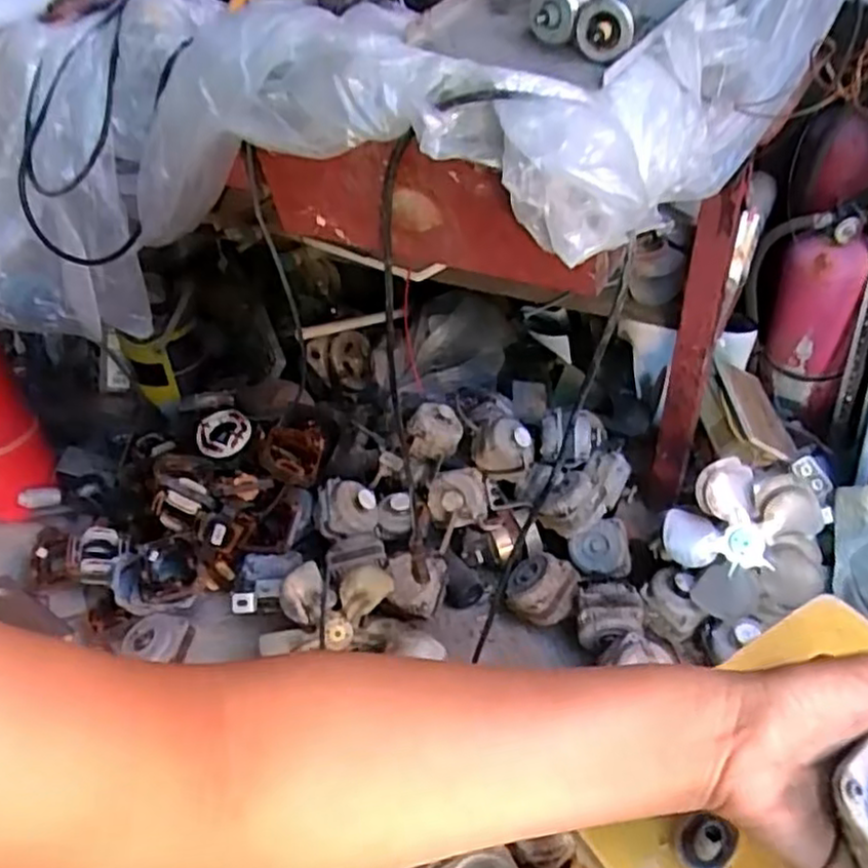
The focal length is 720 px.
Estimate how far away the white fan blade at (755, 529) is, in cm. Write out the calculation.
Endpoints: (663, 521), (828, 521)
Real span ≈ 20.8 cm
Span in pixels = 828 − 663 = 165 px
Distance = focal length × real span ÷ span in pixels = 720 × 20.8 ÷ 165 = 90.8 cm
